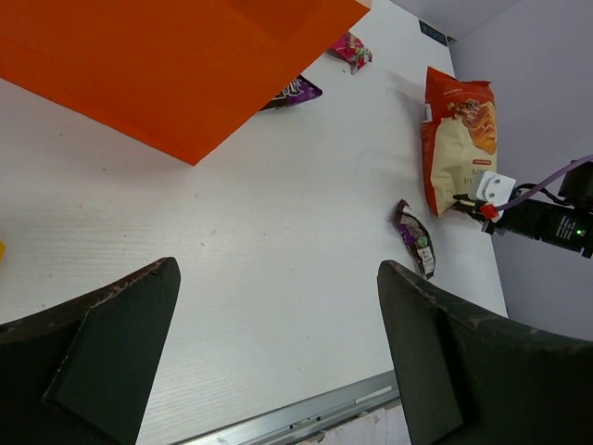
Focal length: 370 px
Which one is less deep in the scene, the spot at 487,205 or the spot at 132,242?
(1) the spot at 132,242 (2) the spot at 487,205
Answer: 1
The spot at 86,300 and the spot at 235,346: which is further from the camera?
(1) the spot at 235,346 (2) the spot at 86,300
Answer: 1
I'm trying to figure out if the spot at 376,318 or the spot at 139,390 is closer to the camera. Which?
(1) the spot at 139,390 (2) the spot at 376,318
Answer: 1
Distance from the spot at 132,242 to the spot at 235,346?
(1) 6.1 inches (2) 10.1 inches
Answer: 1
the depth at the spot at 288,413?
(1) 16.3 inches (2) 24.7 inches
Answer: 1
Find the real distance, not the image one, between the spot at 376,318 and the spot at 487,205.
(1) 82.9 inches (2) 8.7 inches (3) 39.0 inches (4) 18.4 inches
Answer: 2
